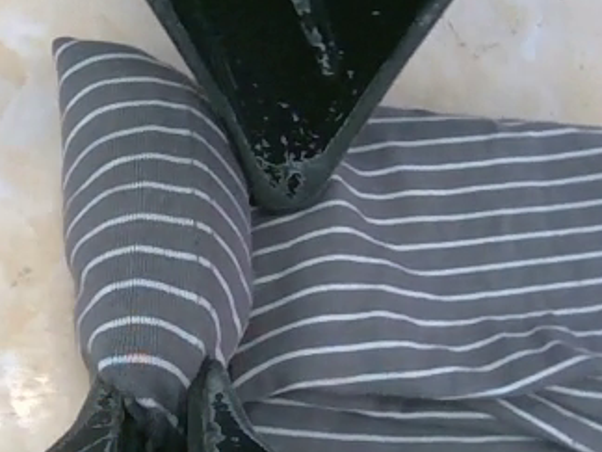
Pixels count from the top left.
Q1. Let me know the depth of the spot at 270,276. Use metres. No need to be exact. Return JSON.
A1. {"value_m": 0.18}

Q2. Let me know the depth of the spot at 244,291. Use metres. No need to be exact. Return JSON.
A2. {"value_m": 0.15}

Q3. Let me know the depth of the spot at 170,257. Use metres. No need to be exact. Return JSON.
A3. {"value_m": 0.14}

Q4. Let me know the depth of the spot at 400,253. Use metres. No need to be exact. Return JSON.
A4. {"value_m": 0.19}

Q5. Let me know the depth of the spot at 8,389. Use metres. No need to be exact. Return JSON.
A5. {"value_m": 0.17}

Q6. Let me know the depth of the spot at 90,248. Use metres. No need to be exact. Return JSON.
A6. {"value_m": 0.14}

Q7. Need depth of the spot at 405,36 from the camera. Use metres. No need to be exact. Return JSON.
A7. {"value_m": 0.14}

